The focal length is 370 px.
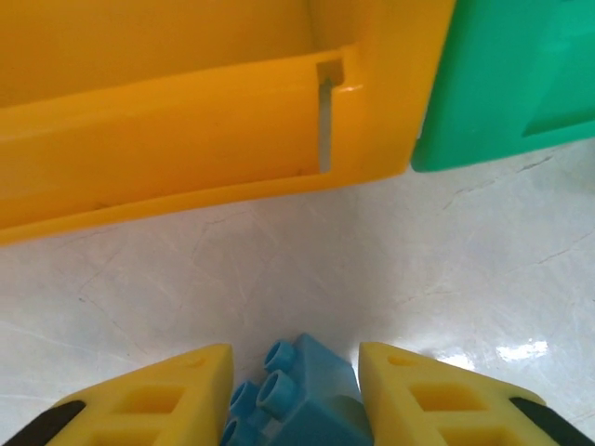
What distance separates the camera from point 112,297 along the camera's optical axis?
0.105 m

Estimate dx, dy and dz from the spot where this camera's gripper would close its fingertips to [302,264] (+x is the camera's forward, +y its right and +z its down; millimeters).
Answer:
(11, 2, -24)

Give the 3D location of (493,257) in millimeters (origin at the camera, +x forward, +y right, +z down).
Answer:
(103, 57, 10)

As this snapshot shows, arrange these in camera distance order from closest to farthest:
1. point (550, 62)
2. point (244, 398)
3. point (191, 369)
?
point (550, 62) → point (191, 369) → point (244, 398)

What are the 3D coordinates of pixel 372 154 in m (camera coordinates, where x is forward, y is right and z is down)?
(0.064, 0.014, -0.012)

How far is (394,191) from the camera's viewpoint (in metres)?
0.100

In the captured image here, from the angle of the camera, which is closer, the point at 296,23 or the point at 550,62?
the point at 550,62

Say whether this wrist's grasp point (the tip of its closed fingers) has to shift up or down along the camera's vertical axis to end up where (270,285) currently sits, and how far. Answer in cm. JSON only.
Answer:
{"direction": "up", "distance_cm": 1.8}

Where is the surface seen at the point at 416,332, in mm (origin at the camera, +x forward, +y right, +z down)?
(107, 37, 32)

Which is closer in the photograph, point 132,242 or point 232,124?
point 232,124

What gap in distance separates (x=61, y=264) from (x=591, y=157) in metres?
0.151

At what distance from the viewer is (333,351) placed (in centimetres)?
10.8

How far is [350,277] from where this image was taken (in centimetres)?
10.4

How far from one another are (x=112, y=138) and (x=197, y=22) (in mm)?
51

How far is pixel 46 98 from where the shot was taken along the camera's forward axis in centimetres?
9.3

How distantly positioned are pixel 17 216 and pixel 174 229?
0.039 m

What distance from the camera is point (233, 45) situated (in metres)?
0.092

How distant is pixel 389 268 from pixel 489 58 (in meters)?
0.065

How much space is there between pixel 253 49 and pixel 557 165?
8.8 centimetres

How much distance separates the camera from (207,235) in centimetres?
10.2

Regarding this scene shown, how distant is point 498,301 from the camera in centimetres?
10.6

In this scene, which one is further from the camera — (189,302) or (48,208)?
(189,302)

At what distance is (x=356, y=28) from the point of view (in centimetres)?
4.7

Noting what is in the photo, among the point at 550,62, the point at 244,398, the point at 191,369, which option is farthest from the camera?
the point at 244,398

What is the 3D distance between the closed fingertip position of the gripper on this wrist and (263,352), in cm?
1.8

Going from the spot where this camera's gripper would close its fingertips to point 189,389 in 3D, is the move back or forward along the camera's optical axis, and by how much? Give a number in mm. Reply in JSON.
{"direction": "back", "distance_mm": 26}

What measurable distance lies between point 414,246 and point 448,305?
0.021m
